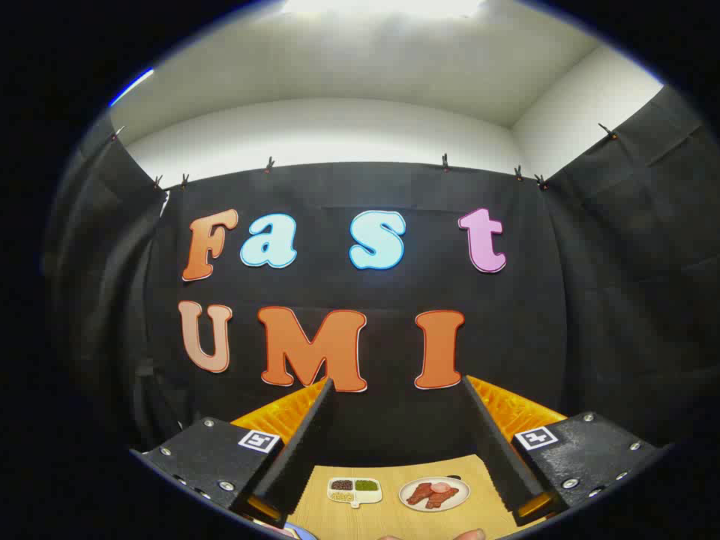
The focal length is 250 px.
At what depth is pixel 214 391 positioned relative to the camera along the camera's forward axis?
2.397 ft

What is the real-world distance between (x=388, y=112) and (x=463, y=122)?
2.664 ft

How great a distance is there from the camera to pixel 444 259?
2.695ft

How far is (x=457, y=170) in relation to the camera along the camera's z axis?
3.356ft

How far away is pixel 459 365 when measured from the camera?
2.253 ft

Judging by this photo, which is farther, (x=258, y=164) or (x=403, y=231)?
(x=258, y=164)

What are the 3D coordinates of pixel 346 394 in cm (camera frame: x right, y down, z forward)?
(-5.6, 44.1, 68.0)

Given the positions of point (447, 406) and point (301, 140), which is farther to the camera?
point (301, 140)

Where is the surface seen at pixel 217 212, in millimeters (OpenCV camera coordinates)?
(-684, -309, 993)

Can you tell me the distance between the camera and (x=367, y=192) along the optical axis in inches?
38.10

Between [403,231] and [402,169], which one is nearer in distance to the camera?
[403,231]

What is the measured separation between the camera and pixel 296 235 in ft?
2.95

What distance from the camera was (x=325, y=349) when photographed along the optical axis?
730mm

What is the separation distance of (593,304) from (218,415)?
1.56m

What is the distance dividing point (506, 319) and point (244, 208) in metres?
1.18

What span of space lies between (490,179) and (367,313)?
92.8cm

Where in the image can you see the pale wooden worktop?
(393,517)

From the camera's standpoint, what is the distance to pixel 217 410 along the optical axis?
71.2cm
